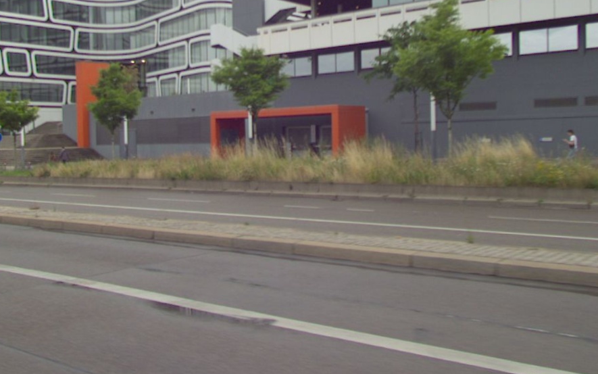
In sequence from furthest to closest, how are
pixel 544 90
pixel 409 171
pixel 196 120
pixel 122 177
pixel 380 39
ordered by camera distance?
1. pixel 196 120
2. pixel 380 39
3. pixel 544 90
4. pixel 122 177
5. pixel 409 171

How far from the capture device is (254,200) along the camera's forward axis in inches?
842

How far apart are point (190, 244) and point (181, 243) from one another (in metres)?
0.29

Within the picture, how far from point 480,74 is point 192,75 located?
57460 mm

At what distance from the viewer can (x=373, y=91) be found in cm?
4635

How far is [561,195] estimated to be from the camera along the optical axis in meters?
19.0

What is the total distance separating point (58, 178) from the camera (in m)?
33.0

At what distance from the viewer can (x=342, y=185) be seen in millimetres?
23144

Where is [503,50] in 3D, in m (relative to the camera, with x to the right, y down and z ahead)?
(6.94, -4.55, 23.51)

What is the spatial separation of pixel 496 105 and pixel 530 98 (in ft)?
6.44

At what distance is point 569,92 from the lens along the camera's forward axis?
128 ft

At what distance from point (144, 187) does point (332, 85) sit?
2297cm

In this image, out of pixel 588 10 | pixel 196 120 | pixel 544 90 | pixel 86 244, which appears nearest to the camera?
pixel 86 244

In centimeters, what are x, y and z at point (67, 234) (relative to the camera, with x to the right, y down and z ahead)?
(-417, 83, 1187)

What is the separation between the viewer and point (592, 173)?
18.8 m

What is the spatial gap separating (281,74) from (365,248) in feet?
67.8

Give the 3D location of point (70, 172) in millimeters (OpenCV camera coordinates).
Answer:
(-11368, -677, 32718)

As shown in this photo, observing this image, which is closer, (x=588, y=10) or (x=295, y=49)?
(x=588, y=10)

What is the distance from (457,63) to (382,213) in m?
9.60

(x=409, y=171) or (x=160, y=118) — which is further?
(x=160, y=118)

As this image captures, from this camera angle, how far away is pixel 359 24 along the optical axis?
44620 mm

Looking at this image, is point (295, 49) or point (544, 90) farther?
point (295, 49)

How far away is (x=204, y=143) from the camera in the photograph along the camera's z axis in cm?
5588
